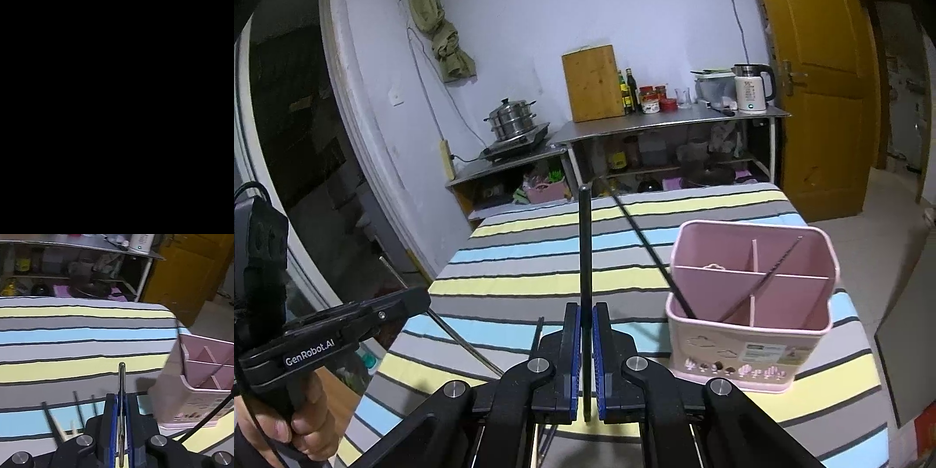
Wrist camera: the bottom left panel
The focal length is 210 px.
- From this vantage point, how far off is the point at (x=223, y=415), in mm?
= 360
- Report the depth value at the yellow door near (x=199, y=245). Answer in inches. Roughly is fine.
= 59
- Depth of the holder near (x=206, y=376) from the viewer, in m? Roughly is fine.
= 0.33
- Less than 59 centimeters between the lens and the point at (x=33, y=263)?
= Nope
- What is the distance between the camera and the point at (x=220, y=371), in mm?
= 333
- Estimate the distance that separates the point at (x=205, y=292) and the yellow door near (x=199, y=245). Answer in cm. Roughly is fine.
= 58
